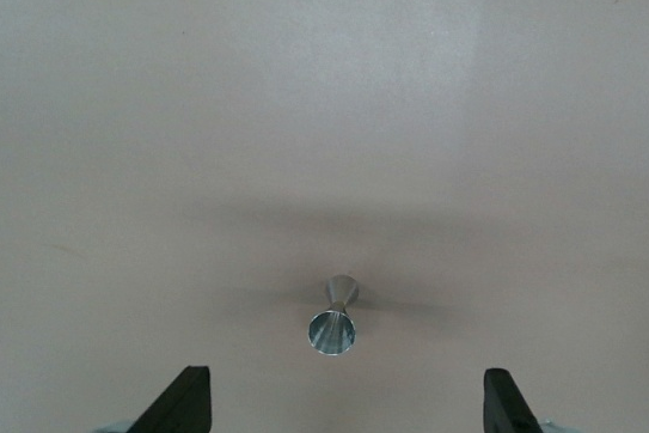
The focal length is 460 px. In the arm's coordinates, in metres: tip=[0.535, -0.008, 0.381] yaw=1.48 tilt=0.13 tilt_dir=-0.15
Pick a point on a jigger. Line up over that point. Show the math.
Jigger: pixel (334, 323)
Spot straight below the gripper: (373, 183)
Gap right in the image: about -0.039 m
Gap up in the image: about -0.120 m
Image right, in the arm's axes = (cos(yaw), sin(yaw)) = (cos(1.48), sin(1.48)) = (0.091, 0.996)
Image up, in the arm's axes = (-sin(yaw), cos(yaw)) = (-0.996, 0.091)
Move = gap right * image right + gap up * image up = -0.039 * (0.091, 0.996) + (-0.120) * (-0.996, 0.091) = (0.116, -0.050) m
New position = tip + move = (0.535, -0.008) + (0.116, -0.050) = (0.651, -0.058) m
Length of the move = sqrt(0.116^2 + (-0.050)^2) = 0.126 m
Lined up to begin with (within 0.02 m)? 0.126 >= 0.02, so no
